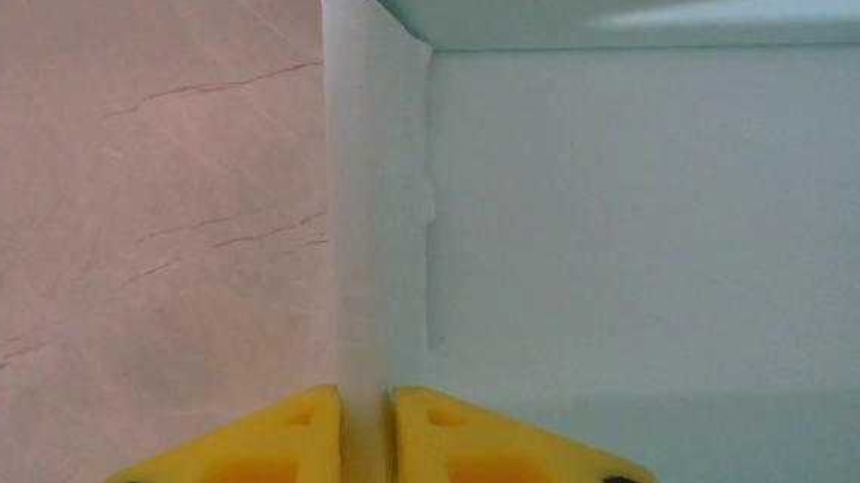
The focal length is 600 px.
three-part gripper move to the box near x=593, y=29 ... Right by 0.043 m, then up by 0.050 m, then forward by 0.048 m
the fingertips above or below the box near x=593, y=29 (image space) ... Below
